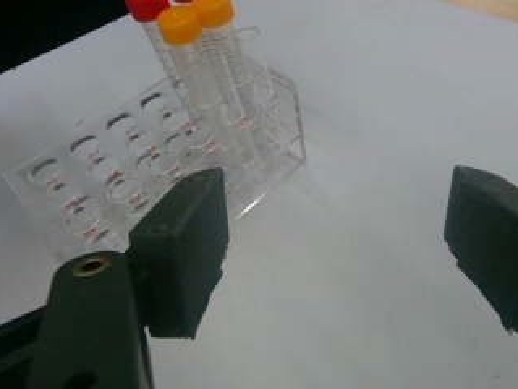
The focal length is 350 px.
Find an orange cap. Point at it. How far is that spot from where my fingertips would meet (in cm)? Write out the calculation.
Where the fingertips would meet: at (340, 214), depth: about 11.2 cm
Orange cap: at (180, 26), depth: about 17.5 cm
Forward = object depth - fingertip depth = 17.5 - 11.2 = 6.3 cm
Right of the fingertips: about -7.5 cm
Down from the fingertips: about -9.0 cm
Straight-line distance = sqrt(forward^2 + right^2 + down^2) = sqrt(6.3^2 + (-7.5)^2 + (-9.0)^2) = 13.3 cm
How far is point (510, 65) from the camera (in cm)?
31.7
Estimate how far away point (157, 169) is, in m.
0.190
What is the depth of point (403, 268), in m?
0.215
